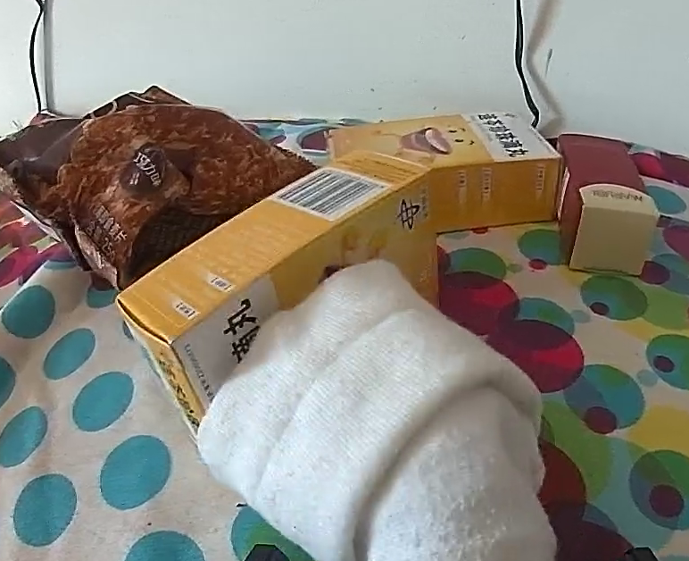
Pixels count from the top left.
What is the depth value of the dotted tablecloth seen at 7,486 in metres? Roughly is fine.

0.15 metres or so.

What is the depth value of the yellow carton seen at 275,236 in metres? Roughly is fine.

0.13 metres or so.

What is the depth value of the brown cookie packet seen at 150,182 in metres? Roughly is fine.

0.17 metres or so.

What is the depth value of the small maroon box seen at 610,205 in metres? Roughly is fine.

0.17 metres or so.

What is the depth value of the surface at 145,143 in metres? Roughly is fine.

0.18 metres or so.

